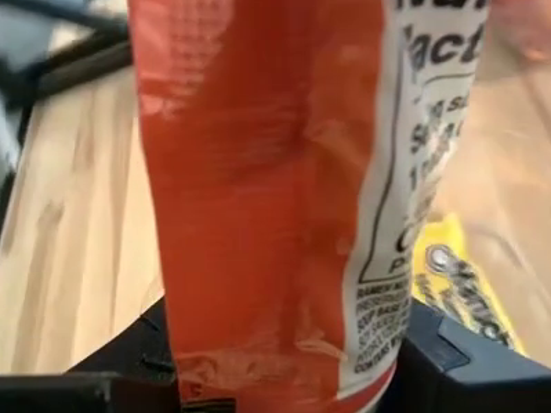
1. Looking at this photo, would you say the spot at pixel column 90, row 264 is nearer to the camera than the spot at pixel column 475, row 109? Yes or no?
no
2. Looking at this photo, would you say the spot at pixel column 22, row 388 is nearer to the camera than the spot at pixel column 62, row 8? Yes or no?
yes
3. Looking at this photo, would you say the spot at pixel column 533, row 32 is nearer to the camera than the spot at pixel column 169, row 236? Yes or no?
no
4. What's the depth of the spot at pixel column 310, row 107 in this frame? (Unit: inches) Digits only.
2.1
